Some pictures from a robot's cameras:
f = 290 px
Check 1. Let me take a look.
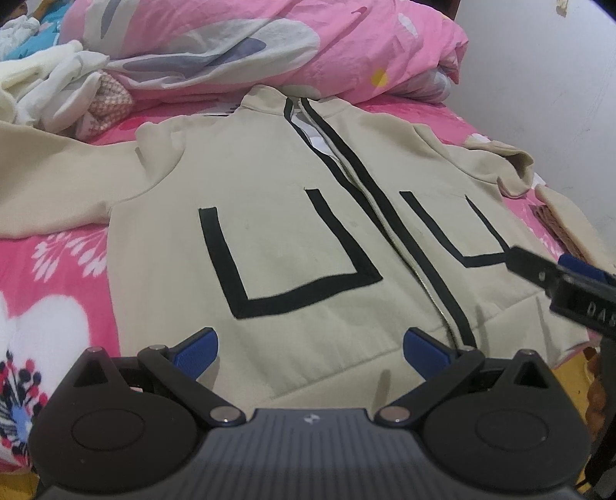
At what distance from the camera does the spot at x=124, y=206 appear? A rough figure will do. Measured from the camera, the spot at x=124, y=206 is 220 millimeters away.
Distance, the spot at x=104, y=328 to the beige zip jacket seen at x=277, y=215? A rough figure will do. The estimated distance from the beige zip jacket seen at x=277, y=215 to the spot at x=104, y=328 is 169 millimeters.
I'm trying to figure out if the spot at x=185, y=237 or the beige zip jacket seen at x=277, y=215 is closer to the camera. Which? Looking at the spot at x=185, y=237 and the beige zip jacket seen at x=277, y=215, what sits nearer the lens is the spot at x=185, y=237.
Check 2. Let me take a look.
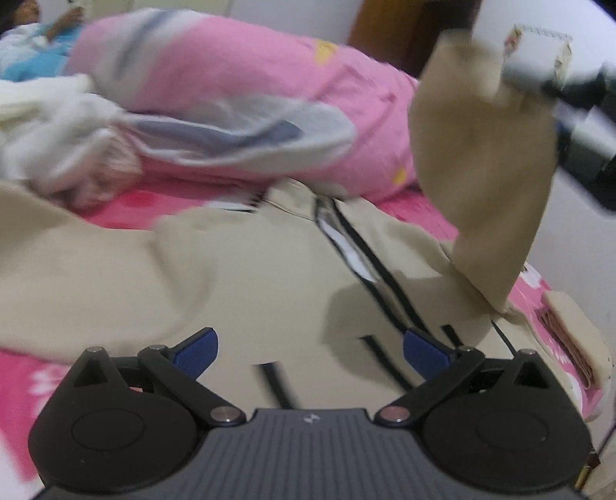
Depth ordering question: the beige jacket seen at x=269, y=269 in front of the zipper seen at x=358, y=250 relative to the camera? yes
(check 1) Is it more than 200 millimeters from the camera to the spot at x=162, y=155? yes
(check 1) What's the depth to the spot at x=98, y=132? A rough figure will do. The estimated depth of the spot at x=98, y=132 from the camera is 337 millimeters.
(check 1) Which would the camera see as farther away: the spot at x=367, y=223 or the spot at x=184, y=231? Out of the spot at x=367, y=223 and the spot at x=184, y=231, the one further from the camera is the spot at x=367, y=223.
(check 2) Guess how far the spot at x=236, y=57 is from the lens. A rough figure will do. From where the picture was taken, the spot at x=236, y=57 is about 320 millimeters away.
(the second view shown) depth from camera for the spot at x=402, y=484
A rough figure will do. The spot at x=402, y=484 is at a depth of 40 millimeters.
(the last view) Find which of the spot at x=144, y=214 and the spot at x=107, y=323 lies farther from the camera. Of the pair the spot at x=144, y=214 and the spot at x=107, y=323, the one farther out is the spot at x=144, y=214.
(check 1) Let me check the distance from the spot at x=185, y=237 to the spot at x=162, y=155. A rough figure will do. A straight line from the spot at x=185, y=237 to the spot at x=162, y=155 would be 136 millimeters long.
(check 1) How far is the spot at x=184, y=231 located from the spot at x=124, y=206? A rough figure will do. The distance separating the spot at x=184, y=231 and the spot at x=124, y=206 is roughly 70 millimeters.
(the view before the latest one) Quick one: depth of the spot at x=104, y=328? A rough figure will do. The z-distance from the camera to the spot at x=104, y=328 is 162 millimeters.
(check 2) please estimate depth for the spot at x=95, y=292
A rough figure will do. Seen from the camera, the spot at x=95, y=292 lies at a depth of 201 millimeters.
